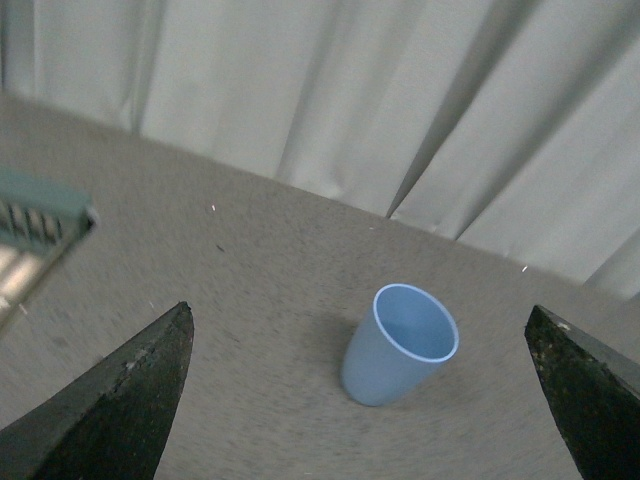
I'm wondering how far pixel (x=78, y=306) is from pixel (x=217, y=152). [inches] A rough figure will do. 12 inches
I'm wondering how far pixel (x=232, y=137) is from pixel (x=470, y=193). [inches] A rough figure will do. 14 inches
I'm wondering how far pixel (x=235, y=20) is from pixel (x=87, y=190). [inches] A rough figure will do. 10 inches
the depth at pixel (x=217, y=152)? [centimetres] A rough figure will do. 59 centimetres
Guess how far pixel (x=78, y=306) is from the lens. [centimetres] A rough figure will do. 35 centimetres
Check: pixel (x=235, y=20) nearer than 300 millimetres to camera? no
